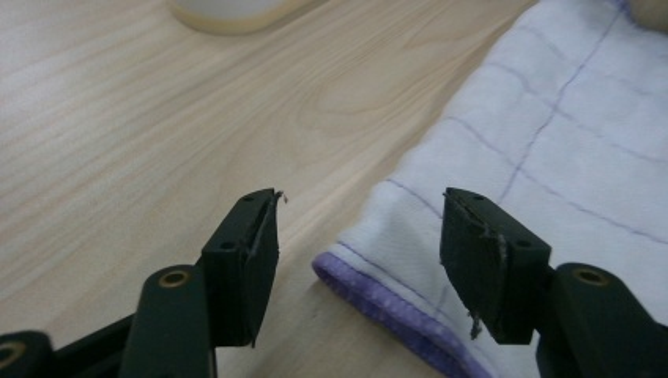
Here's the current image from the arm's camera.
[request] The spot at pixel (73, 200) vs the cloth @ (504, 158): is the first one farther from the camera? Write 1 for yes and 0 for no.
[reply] 0
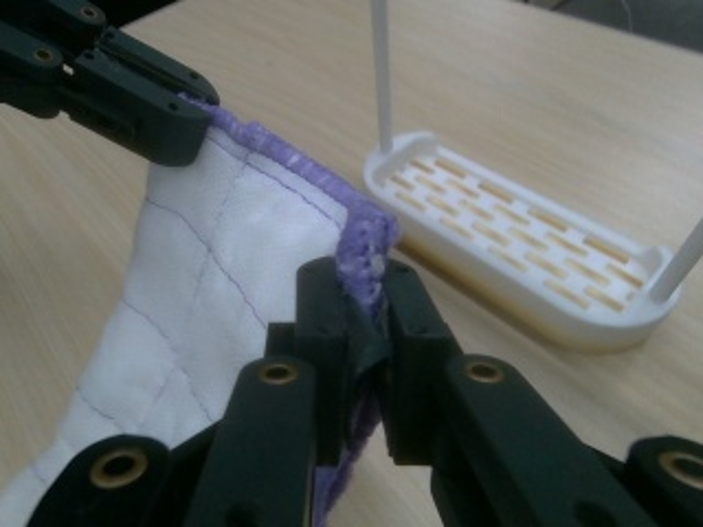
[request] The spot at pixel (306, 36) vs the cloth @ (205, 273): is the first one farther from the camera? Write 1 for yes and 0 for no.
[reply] 1
